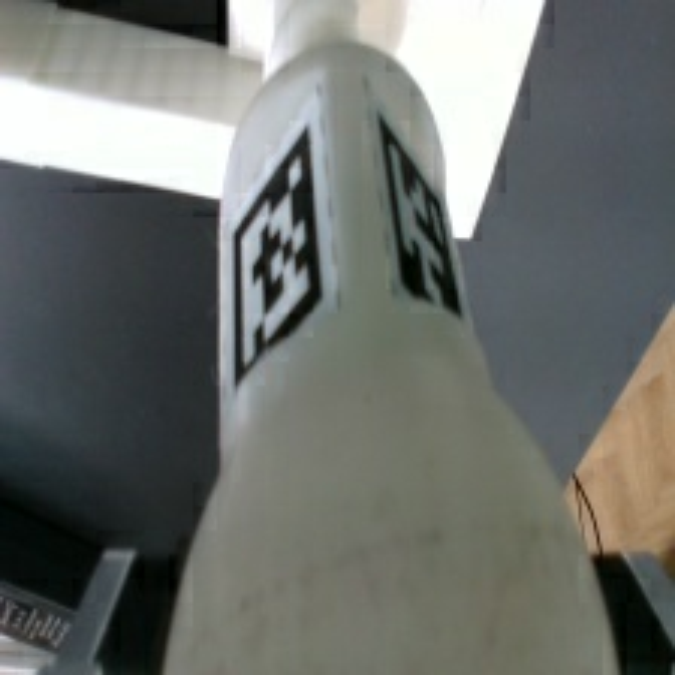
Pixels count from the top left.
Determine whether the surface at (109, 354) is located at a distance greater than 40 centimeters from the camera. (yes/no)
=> No.
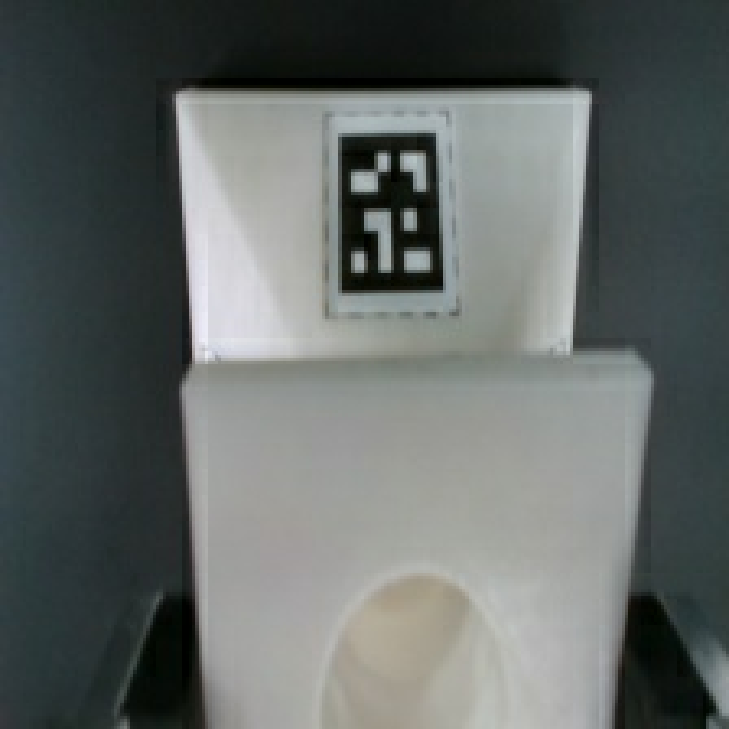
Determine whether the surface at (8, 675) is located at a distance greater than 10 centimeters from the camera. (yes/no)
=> Yes.
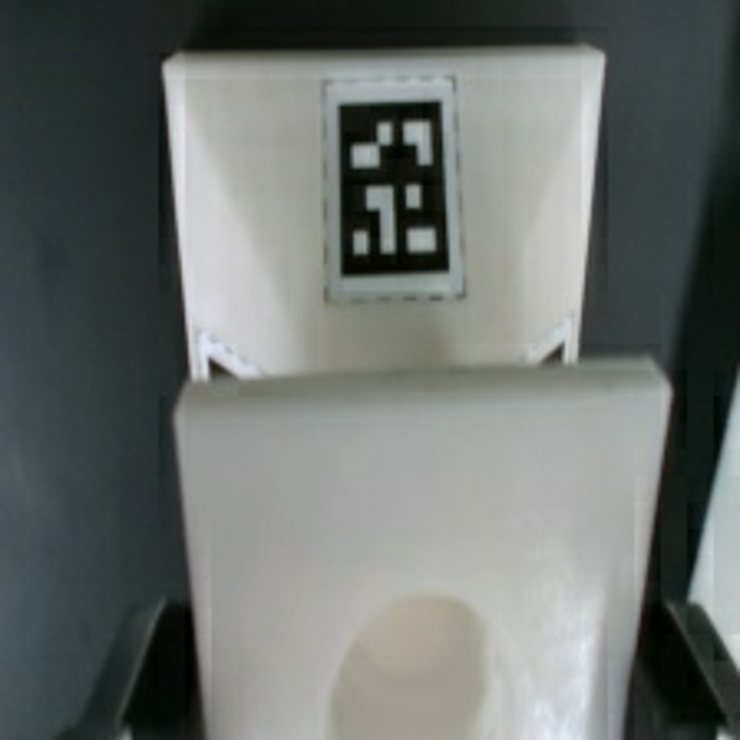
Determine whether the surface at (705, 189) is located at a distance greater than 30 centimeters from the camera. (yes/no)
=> No.
